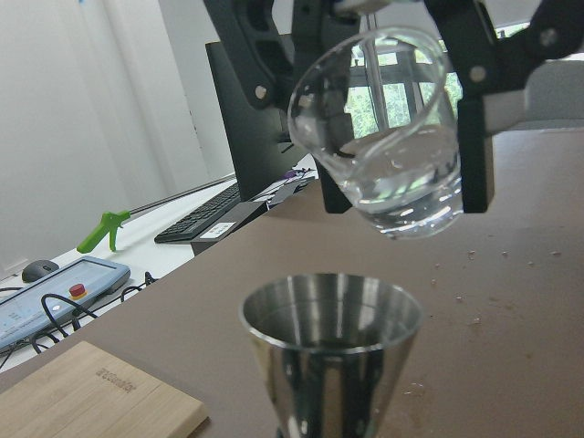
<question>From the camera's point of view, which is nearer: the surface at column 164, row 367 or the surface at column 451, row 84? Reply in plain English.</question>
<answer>The surface at column 451, row 84 sits closer.</answer>
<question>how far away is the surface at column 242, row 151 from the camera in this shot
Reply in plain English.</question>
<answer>Roughly 34.4 inches.</answer>
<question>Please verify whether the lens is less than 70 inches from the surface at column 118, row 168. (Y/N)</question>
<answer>N</answer>
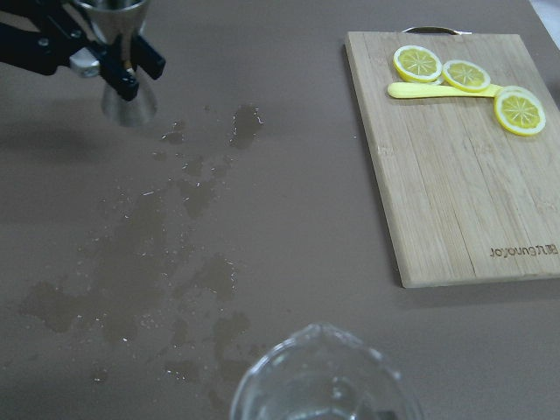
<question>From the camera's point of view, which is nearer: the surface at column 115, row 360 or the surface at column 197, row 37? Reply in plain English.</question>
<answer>The surface at column 115, row 360 sits closer.</answer>
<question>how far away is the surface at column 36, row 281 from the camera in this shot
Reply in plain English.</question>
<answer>Roughly 13.5 inches.</answer>
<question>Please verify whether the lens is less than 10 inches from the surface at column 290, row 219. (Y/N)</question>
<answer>N</answer>
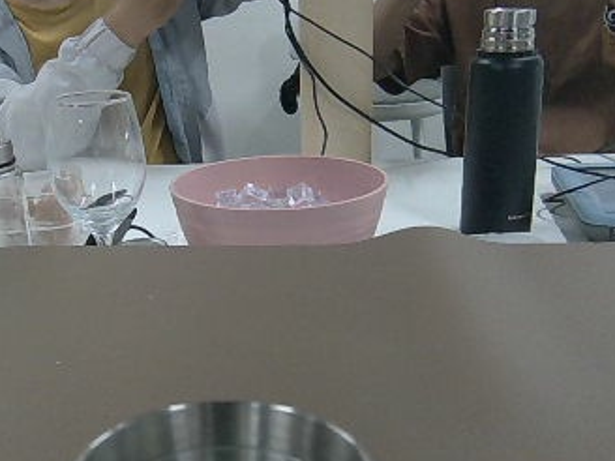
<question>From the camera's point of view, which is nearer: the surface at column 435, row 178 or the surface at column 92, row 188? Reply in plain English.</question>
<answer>The surface at column 92, row 188 sits closer.</answer>
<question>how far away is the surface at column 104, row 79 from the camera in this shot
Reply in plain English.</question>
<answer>Roughly 43.8 inches.</answer>
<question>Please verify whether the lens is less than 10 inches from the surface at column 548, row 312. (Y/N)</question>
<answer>N</answer>
